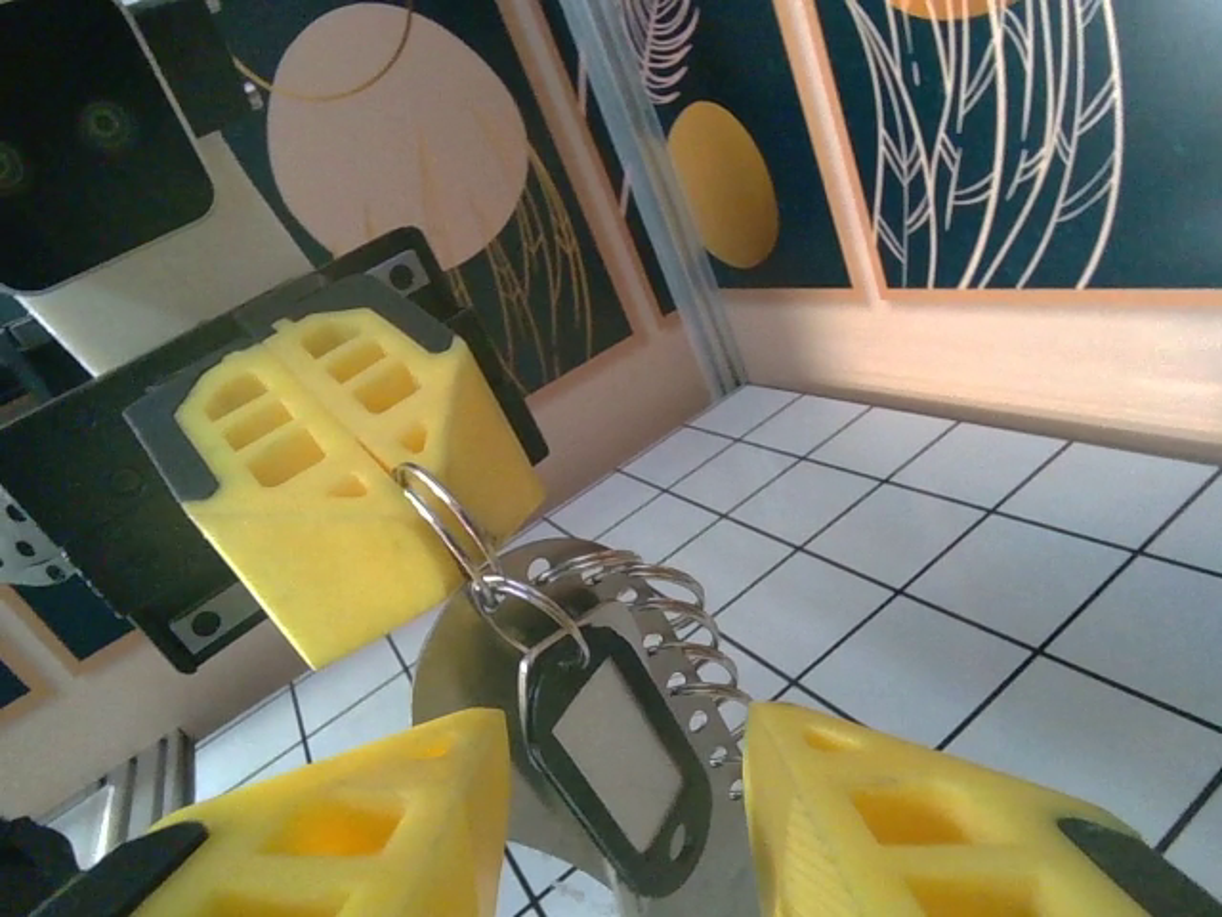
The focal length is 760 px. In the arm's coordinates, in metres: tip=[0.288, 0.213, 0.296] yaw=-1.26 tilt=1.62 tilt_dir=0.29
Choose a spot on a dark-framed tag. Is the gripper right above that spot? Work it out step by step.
Dark-framed tag: at (608, 755)
Spot straight below the gripper: below the image
Error right in the image ~ -0.008 m
Error up in the image ~ 0.012 m
Image right, in the arm's axes = (cos(yaw), sin(yaw)) = (cos(-1.26), sin(-1.26)) = (0.306, -0.952)
Image up, in the arm's axes = (-sin(yaw), cos(yaw)) = (0.952, 0.306)
Move = error right * image right + error up * image up = -0.008 * (0.306, -0.952) + 0.012 * (0.952, 0.306) = (0.009, 0.011) m
Target = tip + move = (0.288, 0.213) + (0.009, 0.011) = (0.297, 0.224) m
Distance to move = sqrt(0.009**2 + 0.011**2) = 0.014 m
Lined up (within 0.02 m)? 0.014 < 0.02, so yes
